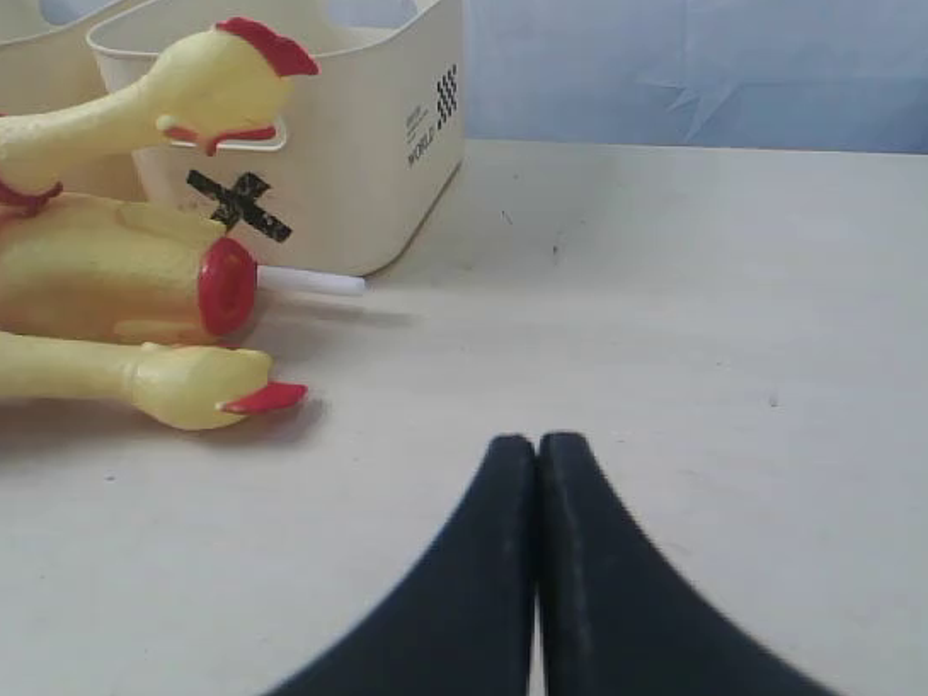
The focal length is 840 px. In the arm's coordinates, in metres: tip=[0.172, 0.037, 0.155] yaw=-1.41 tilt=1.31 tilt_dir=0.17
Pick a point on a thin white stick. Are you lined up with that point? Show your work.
Thin white stick: at (310, 283)
Going straight down, the gripper lands: below the image
Offset right in the image ≈ -0.135 m
Offset up in the image ≈ 0.325 m
Image right, in the arm's axes = (cos(yaw), sin(yaw)) = (cos(-1.41), sin(-1.41)) = (0.160, -0.987)
Image up, in the arm's axes = (-sin(yaw), cos(yaw)) = (0.987, 0.160)
Move = offset right × image right + offset up × image up = -0.135 × (0.160, -0.987) + 0.325 × (0.987, 0.160) = (0.299, 0.185) m
Goal = tip + move = (0.172, 0.037) + (0.299, 0.185) = (0.471, 0.222) m
Distance to move = √(0.299² + 0.185²) = 0.352 m
Lined up (within 0.02 m)? 0.352 ≥ 0.02, so no
